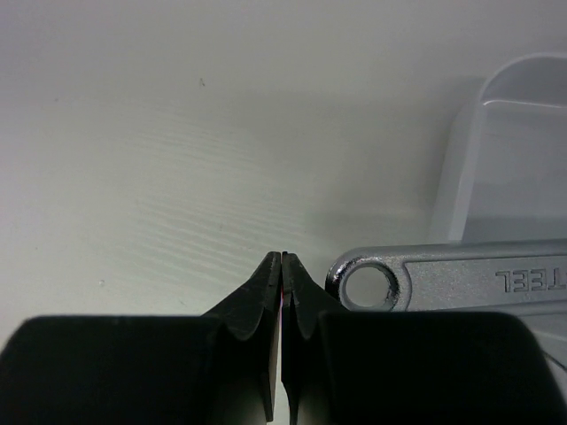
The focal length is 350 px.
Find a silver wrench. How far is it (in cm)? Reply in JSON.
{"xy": [443, 283], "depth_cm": 15.4}
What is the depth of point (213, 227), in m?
0.189
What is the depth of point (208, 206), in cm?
19.0
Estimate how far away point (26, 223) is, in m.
0.221
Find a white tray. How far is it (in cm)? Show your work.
Location: (496, 150)
Edges: (498, 70), (498, 240)
Size in the image = 240 - 70 = 170 px
Physical size ≈ 7.5 cm
Depth = focal length · physical size / size in the image = 350 · 7.5 / 170 = 15.4 cm
